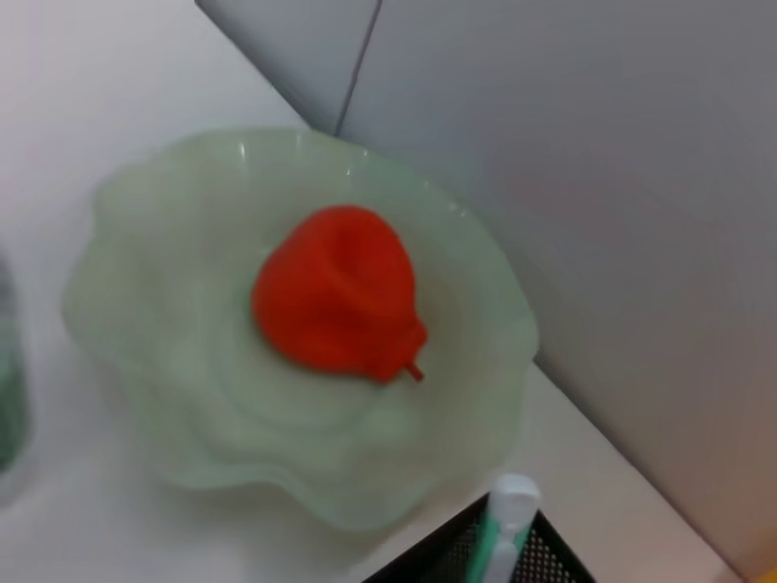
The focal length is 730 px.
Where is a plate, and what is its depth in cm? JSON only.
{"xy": [157, 402], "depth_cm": 34.1}
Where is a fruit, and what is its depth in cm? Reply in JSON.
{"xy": [334, 303], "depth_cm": 34.2}
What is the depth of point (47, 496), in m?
0.30
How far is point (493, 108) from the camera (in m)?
0.40
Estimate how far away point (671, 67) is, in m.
0.33
